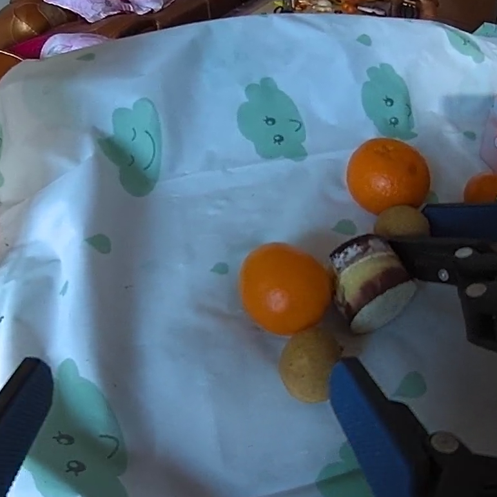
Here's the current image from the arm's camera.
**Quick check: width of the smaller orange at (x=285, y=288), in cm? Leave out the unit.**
3.7

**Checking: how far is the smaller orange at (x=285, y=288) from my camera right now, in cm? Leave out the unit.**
14.3

